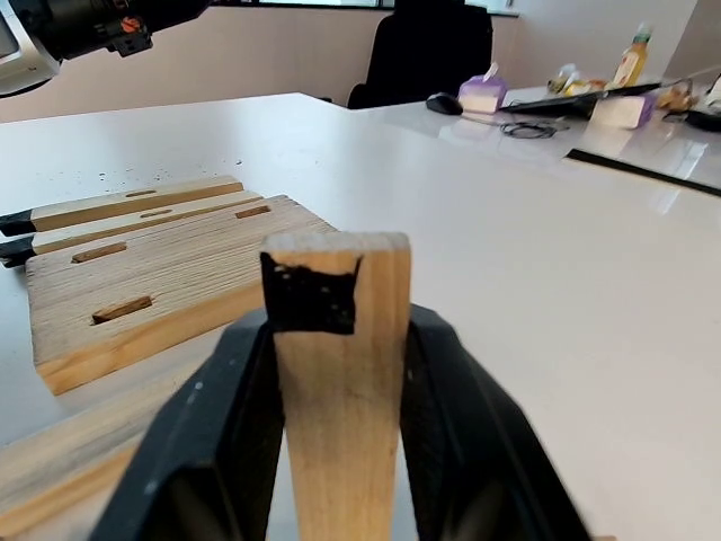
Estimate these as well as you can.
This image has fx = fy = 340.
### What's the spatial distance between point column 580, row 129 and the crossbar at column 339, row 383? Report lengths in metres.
Somewhere around 0.901 m.

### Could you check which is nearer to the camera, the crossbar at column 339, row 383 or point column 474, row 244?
That's the crossbar at column 339, row 383.

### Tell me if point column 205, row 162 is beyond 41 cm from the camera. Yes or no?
Yes

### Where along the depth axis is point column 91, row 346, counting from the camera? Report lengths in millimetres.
Close to 207 mm.

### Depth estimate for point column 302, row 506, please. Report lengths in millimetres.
99 mm, roughly.

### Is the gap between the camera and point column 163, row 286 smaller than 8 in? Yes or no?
No

